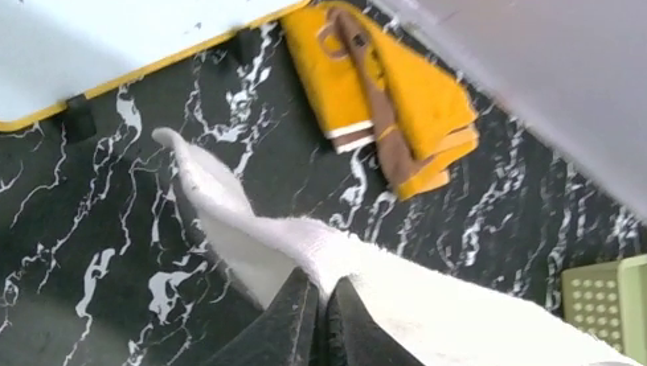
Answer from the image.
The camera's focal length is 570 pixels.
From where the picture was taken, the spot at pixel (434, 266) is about 60.3 centimetres away.
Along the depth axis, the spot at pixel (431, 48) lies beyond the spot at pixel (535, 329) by 43.3 centimetres.
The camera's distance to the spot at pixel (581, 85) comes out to 65.5 centimetres.
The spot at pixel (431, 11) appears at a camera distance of 62.3 centimetres.
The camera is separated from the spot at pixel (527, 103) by 70.2 centimetres.
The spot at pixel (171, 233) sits 44.9 centimetres from the camera.
